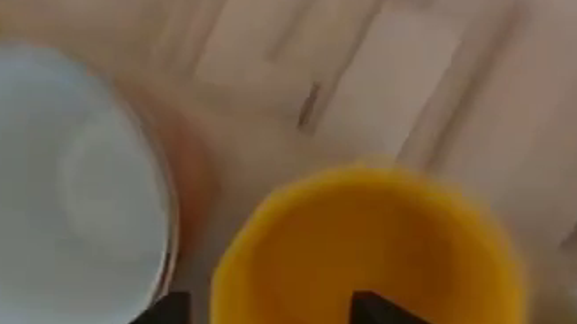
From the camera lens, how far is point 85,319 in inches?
5.67

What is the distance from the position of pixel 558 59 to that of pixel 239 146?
0.160m

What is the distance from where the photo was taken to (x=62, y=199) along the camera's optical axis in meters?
0.261

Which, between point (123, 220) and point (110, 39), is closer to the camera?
point (123, 220)

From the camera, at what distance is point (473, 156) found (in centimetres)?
29.7

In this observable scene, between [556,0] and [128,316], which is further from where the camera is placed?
[556,0]

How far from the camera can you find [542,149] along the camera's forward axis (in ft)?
0.969

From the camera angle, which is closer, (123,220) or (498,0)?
(123,220)

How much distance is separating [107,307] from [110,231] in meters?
0.122

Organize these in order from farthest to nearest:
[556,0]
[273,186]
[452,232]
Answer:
[556,0], [273,186], [452,232]

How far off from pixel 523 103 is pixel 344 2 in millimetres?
100

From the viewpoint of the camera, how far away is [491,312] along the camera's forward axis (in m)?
0.166

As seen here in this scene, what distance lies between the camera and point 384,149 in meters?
0.299

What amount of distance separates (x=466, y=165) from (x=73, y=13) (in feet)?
0.721

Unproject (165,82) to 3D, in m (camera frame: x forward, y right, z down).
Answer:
(0.260, -0.056, -0.036)

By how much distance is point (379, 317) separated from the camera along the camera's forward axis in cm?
9.2

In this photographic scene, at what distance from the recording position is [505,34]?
29.5cm

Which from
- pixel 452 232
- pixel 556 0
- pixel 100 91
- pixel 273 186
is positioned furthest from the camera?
pixel 556 0

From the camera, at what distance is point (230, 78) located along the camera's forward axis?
0.993 feet

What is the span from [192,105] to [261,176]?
0.146 ft

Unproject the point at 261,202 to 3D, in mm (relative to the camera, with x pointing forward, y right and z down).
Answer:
(258, -13, 19)

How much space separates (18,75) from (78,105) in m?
0.018

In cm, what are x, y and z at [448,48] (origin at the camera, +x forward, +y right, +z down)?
(29.6, 7.7, -5.4)
